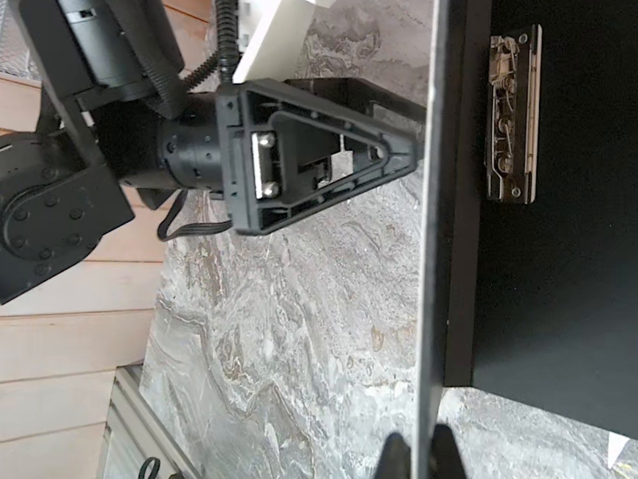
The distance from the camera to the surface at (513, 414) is 0.273 m.
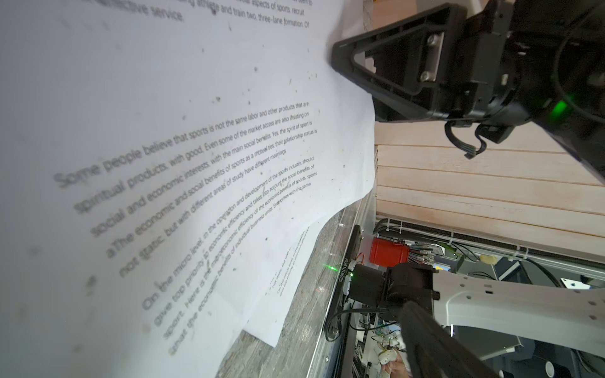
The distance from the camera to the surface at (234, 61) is 0.095 m.
